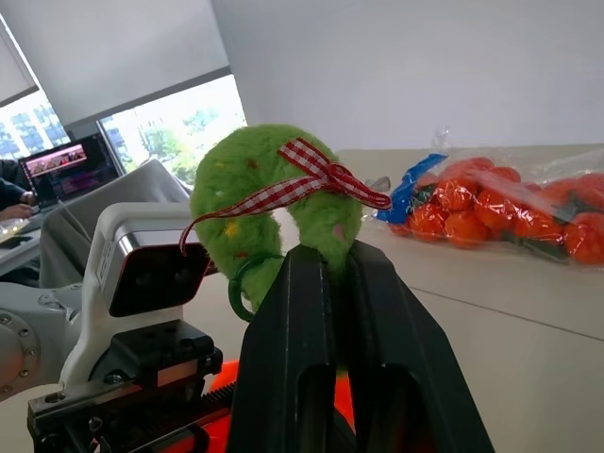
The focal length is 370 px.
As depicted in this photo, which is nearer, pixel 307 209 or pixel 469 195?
pixel 307 209

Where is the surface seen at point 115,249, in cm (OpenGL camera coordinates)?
(-7.0, -0.8, -14.3)

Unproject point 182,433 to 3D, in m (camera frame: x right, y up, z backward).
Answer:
(-0.047, -0.084, -0.152)

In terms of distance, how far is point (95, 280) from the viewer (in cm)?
15.8

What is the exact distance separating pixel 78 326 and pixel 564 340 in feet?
0.996

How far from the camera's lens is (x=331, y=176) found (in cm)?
9.2

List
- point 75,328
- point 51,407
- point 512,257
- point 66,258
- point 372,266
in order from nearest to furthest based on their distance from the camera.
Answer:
point 372,266
point 51,407
point 75,328
point 512,257
point 66,258

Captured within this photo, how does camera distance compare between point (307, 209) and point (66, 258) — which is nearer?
point (307, 209)

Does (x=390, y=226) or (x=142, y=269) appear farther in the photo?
(x=390, y=226)

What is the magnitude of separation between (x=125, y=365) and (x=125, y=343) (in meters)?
0.010

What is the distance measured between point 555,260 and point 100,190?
0.945m

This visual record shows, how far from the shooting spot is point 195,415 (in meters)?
0.161

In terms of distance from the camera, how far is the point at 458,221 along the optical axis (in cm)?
38.7

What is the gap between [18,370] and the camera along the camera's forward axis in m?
0.199

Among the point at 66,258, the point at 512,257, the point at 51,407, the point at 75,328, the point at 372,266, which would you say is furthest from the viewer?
the point at 66,258

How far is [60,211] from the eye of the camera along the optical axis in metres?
0.870

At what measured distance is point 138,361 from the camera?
0.144 m

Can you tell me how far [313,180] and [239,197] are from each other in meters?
0.023

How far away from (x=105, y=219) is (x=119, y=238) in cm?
1.2

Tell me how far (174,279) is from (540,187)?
1.184ft

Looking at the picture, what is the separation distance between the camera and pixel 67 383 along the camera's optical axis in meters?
0.157

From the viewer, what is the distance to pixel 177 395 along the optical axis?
0.521ft

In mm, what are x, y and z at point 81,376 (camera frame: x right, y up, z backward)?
(-93, -64, -159)
